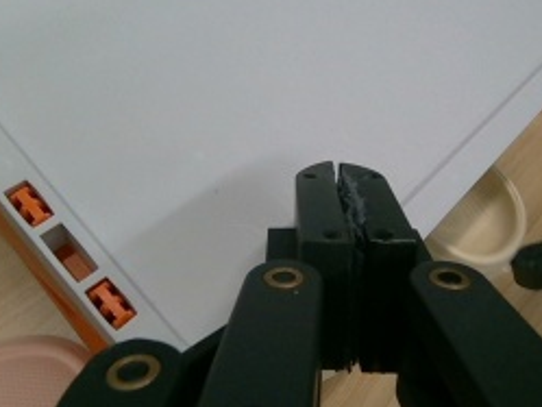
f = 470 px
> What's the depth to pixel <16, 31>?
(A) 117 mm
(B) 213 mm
(A)
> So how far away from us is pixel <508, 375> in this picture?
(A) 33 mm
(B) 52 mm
(B)
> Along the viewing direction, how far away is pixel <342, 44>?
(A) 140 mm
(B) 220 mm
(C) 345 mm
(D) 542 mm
(A)
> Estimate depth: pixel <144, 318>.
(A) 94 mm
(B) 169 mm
(A)
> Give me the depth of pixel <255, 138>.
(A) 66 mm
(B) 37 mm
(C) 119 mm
(C)
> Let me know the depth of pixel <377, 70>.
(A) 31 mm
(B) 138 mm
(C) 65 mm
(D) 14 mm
(B)
